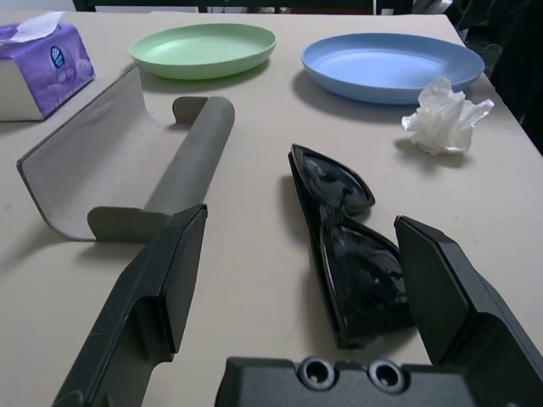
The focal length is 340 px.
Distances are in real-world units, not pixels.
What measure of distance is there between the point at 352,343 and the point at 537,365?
2.96 inches

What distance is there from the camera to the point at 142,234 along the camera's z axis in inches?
7.46

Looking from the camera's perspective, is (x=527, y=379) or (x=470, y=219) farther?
(x=470, y=219)

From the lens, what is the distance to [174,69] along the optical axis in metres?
0.361

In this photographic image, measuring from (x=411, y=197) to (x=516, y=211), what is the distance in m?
0.063

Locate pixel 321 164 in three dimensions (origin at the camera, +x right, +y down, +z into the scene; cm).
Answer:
(3.4, -2.9, 22.4)

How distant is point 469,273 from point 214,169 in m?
0.187

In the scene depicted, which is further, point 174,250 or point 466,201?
point 466,201

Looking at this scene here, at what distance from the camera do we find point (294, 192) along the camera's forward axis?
22.6 centimetres

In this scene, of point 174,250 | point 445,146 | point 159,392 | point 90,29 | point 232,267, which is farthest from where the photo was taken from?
point 90,29

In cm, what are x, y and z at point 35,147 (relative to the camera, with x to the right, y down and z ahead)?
(-12.5, -3.2, 17.6)

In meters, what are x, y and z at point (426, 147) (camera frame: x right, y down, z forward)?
(0.121, -0.046, 0.259)

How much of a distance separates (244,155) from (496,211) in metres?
0.177

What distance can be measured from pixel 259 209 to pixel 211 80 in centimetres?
23.3

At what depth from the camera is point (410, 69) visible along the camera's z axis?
0.380 m

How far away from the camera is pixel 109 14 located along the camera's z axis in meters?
0.646

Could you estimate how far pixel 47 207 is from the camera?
187 millimetres

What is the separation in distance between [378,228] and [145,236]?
136 mm

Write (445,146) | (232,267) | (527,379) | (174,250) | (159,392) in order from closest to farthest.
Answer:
(527,379), (174,250), (159,392), (232,267), (445,146)

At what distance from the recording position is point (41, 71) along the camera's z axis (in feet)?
1.025

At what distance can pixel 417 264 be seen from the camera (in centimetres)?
10.6

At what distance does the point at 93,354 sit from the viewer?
2.54 inches
